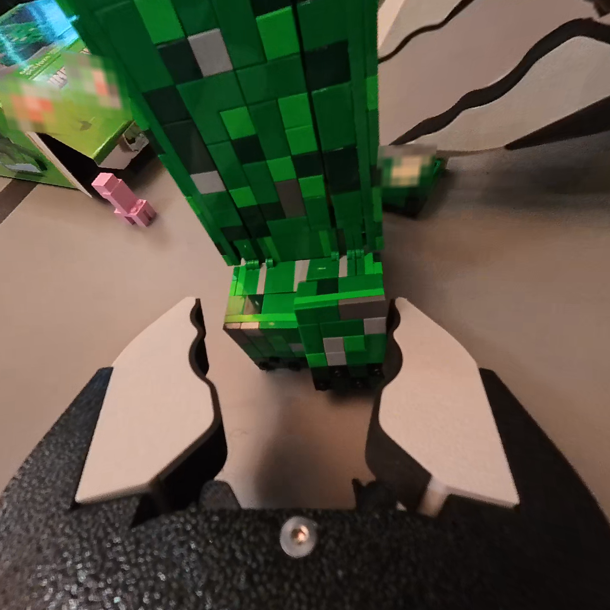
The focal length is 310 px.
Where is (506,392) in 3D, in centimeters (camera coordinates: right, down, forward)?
(5.2, 2.3, 8.2)

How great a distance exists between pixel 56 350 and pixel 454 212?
0.895ft

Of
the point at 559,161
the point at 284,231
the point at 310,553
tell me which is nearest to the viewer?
the point at 310,553

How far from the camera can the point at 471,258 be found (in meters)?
0.176

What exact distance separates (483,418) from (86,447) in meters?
0.090

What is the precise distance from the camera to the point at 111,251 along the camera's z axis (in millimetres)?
244

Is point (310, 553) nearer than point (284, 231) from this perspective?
Yes

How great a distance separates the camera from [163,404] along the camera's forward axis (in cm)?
7.4

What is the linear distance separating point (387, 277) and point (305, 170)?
99mm

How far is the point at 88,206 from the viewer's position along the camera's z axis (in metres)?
0.284

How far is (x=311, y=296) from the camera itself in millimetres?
113

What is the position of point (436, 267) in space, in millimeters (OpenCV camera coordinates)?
(73, -20, 178)

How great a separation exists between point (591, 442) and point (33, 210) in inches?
17.42

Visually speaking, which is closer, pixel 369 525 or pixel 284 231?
pixel 369 525

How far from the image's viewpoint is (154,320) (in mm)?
201

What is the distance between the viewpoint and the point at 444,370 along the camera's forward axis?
8.8 centimetres

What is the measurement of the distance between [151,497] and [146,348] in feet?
0.151

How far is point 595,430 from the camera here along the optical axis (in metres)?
0.126

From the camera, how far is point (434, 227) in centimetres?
19.2

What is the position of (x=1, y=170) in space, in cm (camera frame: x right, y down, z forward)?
(-32.4, -14.1, 32.9)

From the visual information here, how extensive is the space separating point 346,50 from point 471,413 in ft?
0.291

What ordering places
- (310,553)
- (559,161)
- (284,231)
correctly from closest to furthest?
(310,553) → (284,231) → (559,161)
